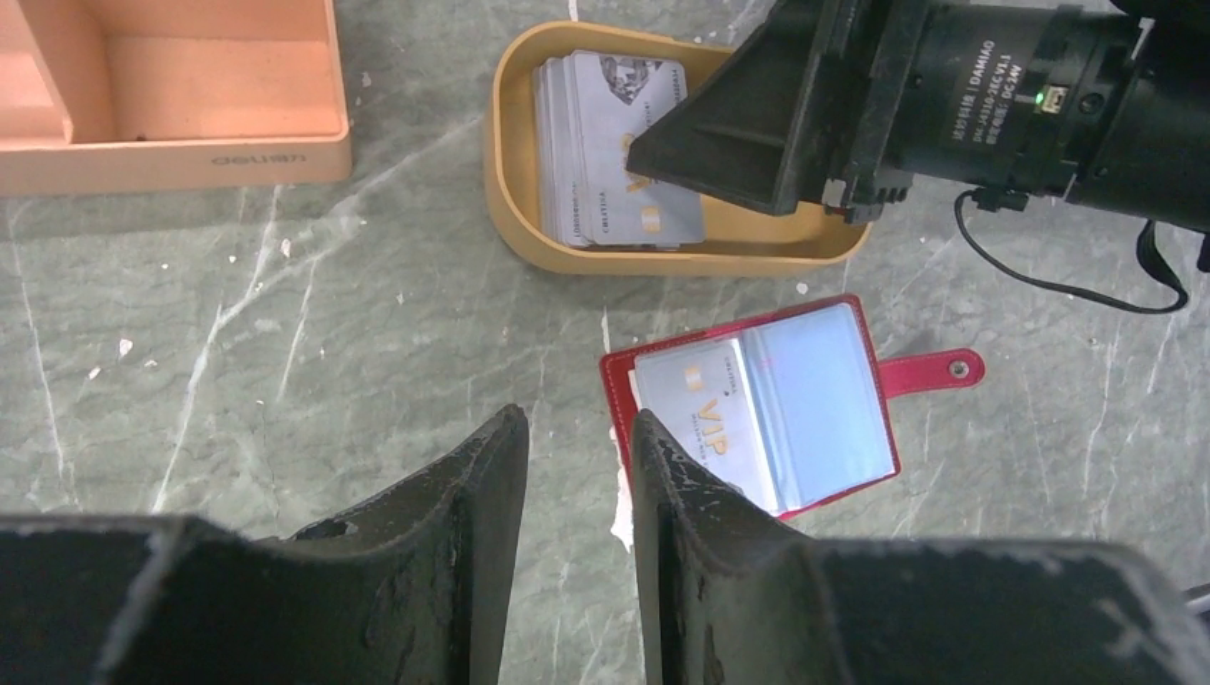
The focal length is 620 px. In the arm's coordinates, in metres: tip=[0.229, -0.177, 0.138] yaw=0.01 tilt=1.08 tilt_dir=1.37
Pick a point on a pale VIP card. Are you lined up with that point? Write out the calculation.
Pale VIP card: at (691, 378)
Spot straight below the gripper: (479, 428)
Gap right in the picture ≈ 0.100 m
Gap up in the picture ≈ 0.025 m
Picture right, in the arm's axes = (cos(yaw), sin(yaw)) = (cos(0.01), sin(0.01)) = (1.000, 0.010)
Picture up, in the arm's axes = (-sin(yaw), cos(yaw)) = (-0.010, 1.000)
Move = gap right × picture right + gap up × picture up = 0.100 × (1.000, 0.010) + 0.025 × (-0.010, 1.000) = (0.100, 0.026) m
Target = tip + move = (0.229, -0.177) + (0.100, 0.026) = (0.329, -0.151) m
Length of the move = √(0.100² + 0.026²) = 0.103 m
Lined up (within 0.02 m)? 0.103 ≥ 0.02, so no
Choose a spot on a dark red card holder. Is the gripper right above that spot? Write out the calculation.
Dark red card holder: at (951, 370)
Spot straight below the gripper: (479, 428)
Gap right in the picture ≈ 0.249 m
Gap up in the picture ≈ 0.035 m
Picture right, in the arm's axes = (cos(yaw), sin(yaw)) = (cos(0.01), sin(0.01)) = (1.000, 0.010)
Picture up, in the arm's axes = (-sin(yaw), cos(yaw)) = (-0.010, 1.000)
Move = gap right × picture right + gap up × picture up = 0.249 × (1.000, 0.010) + 0.035 × (-0.010, 1.000) = (0.249, 0.037) m
Target = tip + move = (0.229, -0.177) + (0.249, 0.037) = (0.478, -0.140) m
Length of the move = √(0.249² + 0.037²) = 0.252 m
Lined up (within 0.02 m)? 0.252 ≥ 0.02, so no
